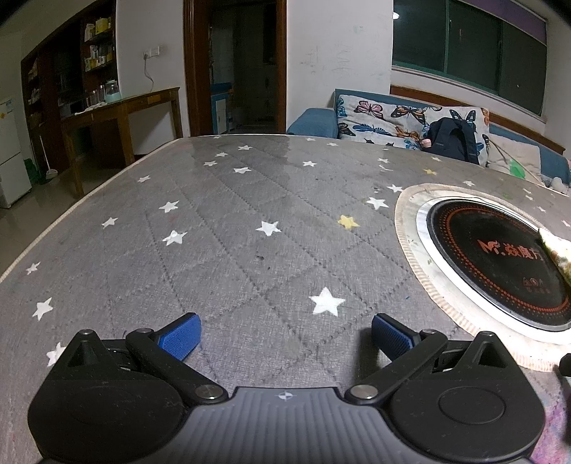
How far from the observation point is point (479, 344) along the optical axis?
72 mm

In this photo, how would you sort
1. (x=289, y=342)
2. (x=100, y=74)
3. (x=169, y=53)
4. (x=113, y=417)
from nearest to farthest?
(x=113, y=417), (x=289, y=342), (x=169, y=53), (x=100, y=74)

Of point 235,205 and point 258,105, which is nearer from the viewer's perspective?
point 235,205

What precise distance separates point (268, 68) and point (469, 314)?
379.4 centimetres

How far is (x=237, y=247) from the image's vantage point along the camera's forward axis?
8.53 inches

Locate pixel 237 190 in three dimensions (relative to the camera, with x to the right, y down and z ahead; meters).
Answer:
(-0.058, -0.072, 0.304)

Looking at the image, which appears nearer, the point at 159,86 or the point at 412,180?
the point at 412,180

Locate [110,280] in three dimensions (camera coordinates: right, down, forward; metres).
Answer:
(-0.139, 0.023, 0.174)

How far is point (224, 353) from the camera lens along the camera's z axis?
137 mm

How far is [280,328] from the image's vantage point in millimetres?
153

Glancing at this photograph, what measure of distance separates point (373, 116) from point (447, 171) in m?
1.34

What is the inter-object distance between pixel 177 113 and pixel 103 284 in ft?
7.43

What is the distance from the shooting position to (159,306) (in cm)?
16.1

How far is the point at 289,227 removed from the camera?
0.791 feet

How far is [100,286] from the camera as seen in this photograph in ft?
0.55

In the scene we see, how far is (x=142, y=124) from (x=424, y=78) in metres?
2.57

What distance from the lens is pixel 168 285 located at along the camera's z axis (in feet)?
0.58

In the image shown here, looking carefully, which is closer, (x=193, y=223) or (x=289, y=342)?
(x=289, y=342)

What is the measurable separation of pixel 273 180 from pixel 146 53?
7.888 ft

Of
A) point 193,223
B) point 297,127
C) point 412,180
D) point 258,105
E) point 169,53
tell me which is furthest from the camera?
point 258,105

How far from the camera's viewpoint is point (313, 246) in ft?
0.72

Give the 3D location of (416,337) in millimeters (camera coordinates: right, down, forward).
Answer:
(52, 34, 93)

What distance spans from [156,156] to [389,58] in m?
1.84
